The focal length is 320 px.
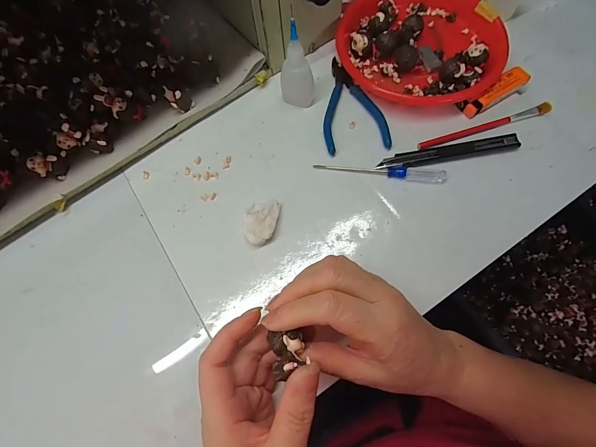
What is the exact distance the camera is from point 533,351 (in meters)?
0.662

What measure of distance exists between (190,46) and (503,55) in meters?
0.330

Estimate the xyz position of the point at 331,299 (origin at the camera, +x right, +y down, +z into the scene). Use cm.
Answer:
(2.0, 4.5, 18.7)

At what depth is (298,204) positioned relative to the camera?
0.306 metres

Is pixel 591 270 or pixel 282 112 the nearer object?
pixel 282 112

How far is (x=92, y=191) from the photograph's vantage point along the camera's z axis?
325 millimetres

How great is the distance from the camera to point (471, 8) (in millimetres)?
359

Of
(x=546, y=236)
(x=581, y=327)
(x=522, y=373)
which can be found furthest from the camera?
(x=546, y=236)

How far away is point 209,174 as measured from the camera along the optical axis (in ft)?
1.056

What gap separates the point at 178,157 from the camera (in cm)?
33.3

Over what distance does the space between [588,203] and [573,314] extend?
291mm

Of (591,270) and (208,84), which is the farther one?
(591,270)

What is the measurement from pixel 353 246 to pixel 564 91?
0.285 metres

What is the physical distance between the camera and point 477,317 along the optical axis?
652 millimetres

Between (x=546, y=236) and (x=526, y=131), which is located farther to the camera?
(x=546, y=236)

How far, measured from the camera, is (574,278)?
0.702m

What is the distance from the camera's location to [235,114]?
0.348 meters

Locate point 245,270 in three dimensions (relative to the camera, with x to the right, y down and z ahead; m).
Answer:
(-0.048, 0.043, 0.288)

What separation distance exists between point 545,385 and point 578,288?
0.610m

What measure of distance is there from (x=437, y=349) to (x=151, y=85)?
1.175 ft

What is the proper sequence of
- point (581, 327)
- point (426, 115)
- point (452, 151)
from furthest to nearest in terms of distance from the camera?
point (581, 327)
point (426, 115)
point (452, 151)

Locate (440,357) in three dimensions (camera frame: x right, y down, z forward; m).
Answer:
(0.096, 0.090, 0.213)

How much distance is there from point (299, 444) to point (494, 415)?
14.8 cm
